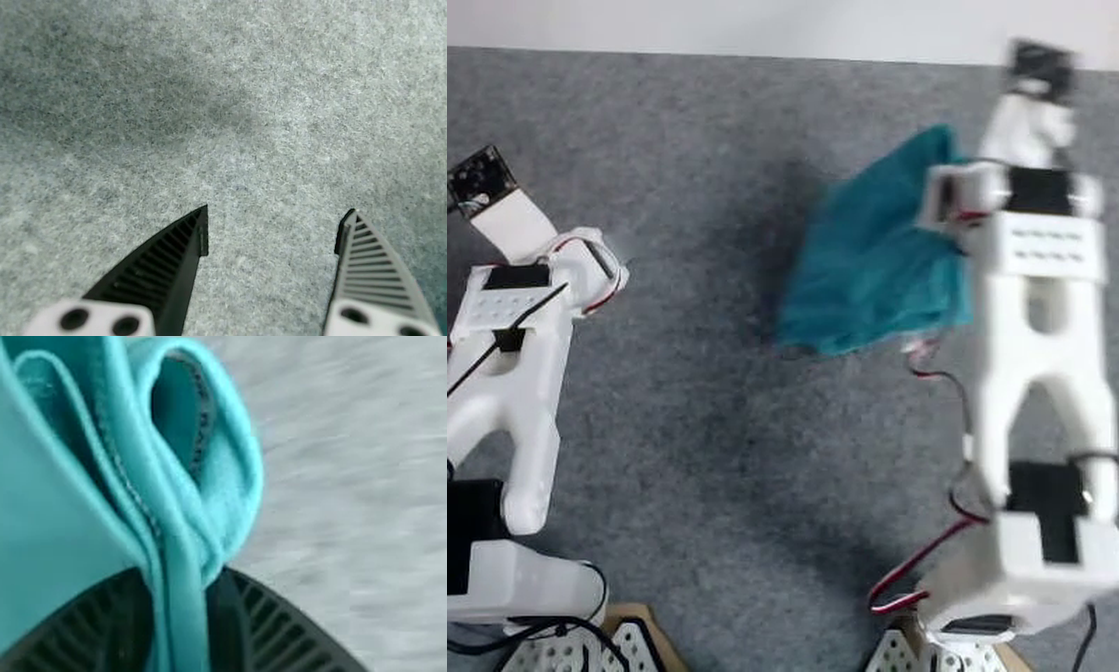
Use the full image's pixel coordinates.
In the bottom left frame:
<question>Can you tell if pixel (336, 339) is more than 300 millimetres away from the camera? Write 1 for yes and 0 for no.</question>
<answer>0</answer>
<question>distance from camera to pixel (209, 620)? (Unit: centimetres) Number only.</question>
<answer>13</answer>
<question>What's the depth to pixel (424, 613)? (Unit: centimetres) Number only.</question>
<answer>24</answer>
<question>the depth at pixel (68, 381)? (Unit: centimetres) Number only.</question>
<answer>15</answer>
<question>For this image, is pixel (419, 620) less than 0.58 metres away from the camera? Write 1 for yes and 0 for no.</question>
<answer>1</answer>
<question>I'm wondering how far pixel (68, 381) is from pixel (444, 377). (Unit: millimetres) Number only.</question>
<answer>143</answer>
